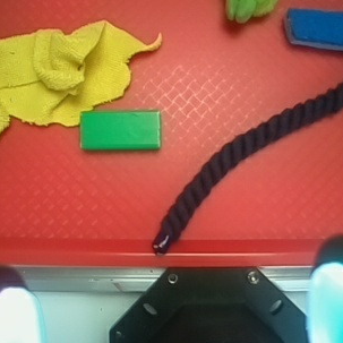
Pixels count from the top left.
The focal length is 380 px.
The spot at (x=169, y=184) lies at roughly 11.5 inches from the camera.
Measured from the camera, the green block at (x=120, y=129) is 11.1 inches away.
The 3D distance between the green block at (x=120, y=129) and the red tray at (x=39, y=201) comes to 3.4 inches.
Looking through the camera, the red tray at (x=39, y=201) is about 11.6 inches away.
Looking through the camera, the crumpled yellow cloth at (x=39, y=75) is about 10.6 inches away.
The camera sees the blue sponge at (x=329, y=29) at a depth of 11.0 inches.
